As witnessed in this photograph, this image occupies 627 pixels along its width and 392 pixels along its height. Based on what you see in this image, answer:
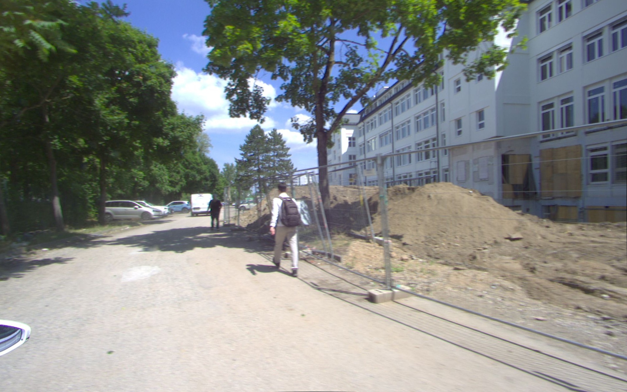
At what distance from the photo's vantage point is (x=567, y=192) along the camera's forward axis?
25.2m

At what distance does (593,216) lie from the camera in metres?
23.4

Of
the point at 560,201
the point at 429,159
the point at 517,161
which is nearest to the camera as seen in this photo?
the point at 560,201

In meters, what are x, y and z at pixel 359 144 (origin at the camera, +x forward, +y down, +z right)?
(71.34, -12.29, 10.13)

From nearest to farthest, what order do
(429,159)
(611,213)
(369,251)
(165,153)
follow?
(369,251) < (165,153) < (611,213) < (429,159)

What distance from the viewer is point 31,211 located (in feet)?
42.3

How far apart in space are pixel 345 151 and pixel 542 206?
46828 millimetres

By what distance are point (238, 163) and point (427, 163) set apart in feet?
146

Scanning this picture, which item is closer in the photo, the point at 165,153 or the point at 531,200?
the point at 165,153

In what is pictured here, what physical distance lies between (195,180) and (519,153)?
46057 millimetres

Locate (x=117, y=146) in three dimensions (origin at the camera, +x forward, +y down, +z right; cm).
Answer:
(1757, -293, -1077)

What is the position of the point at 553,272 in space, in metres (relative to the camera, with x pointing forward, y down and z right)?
(6.01, 1.28, 4.49)

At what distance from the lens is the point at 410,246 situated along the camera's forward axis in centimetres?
896

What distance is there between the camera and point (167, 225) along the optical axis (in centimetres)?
1810

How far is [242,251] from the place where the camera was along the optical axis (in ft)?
28.8

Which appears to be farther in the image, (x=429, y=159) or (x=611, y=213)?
(x=429, y=159)

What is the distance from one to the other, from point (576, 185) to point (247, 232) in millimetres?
25454

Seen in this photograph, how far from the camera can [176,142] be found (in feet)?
61.3

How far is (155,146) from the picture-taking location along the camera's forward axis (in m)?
18.4

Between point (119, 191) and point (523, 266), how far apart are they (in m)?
33.7

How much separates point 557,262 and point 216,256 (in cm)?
781

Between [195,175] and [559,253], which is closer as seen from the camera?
[559,253]

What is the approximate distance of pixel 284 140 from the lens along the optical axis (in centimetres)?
7001
